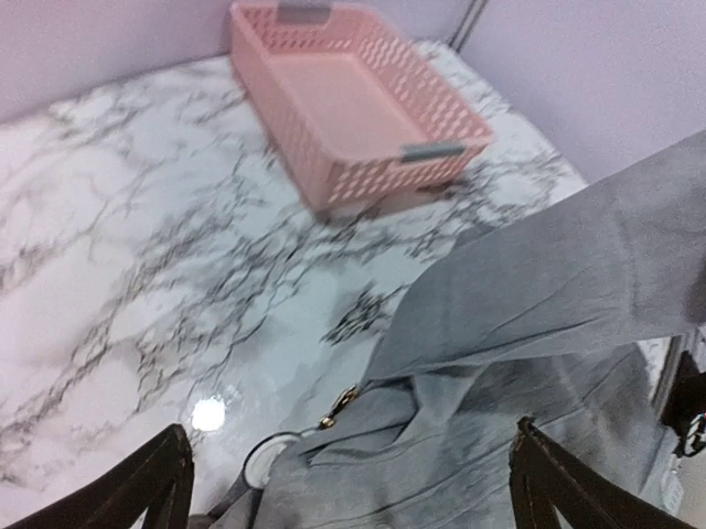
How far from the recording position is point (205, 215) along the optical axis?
12.20 inches

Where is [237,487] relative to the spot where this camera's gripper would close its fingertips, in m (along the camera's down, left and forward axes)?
(0.100, 0.075, 0.118)

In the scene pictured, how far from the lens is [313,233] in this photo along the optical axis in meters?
0.334

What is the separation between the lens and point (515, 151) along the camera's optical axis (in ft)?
1.715

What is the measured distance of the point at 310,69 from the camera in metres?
0.464

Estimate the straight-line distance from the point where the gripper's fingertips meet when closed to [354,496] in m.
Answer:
0.159

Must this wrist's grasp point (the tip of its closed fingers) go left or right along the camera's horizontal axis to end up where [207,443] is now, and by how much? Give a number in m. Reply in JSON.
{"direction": "left", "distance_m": 0.096}

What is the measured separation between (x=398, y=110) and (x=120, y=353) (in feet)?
1.393

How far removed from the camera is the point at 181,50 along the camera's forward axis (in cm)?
38.9

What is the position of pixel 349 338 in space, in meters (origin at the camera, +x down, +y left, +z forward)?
(0.063, 0.000, 0.292)

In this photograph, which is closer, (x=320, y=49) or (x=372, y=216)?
(x=372, y=216)

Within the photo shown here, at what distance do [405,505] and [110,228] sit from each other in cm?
31.4

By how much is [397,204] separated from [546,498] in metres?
0.332

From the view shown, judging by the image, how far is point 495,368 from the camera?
0.982 feet

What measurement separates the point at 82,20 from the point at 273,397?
0.415 m

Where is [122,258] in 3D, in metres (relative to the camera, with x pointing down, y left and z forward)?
(0.000, 0.183, 0.266)

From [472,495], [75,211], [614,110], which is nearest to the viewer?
[472,495]

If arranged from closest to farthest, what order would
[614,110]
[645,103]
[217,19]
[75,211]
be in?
[75,211] < [217,19] < [645,103] < [614,110]

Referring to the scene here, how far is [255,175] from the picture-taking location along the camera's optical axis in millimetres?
347

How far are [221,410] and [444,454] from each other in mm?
163

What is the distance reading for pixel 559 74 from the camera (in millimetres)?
572

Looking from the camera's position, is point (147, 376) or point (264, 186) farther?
point (264, 186)

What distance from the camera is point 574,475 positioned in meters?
0.063

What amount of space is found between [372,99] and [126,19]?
32.4 cm

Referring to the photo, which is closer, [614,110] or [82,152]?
[82,152]

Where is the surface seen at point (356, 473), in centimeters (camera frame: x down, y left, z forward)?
(14.3, -0.5, 22.3)

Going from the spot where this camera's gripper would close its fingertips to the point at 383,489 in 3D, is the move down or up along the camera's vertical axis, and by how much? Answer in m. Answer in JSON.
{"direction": "down", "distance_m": 0.104}
